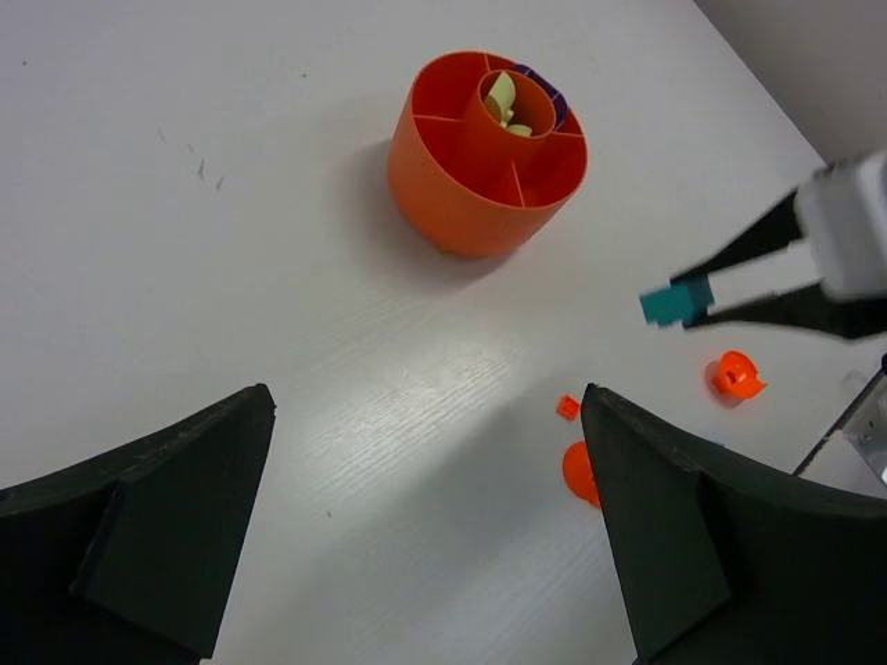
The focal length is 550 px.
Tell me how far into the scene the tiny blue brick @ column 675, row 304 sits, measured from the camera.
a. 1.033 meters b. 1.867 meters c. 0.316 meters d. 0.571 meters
c
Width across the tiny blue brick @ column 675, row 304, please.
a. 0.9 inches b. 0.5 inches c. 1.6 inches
a
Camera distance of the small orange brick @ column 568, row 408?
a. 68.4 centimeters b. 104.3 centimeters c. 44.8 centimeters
c
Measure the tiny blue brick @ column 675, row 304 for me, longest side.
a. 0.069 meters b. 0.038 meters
b
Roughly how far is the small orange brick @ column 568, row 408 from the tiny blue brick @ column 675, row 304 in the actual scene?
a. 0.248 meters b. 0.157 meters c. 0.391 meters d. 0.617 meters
b
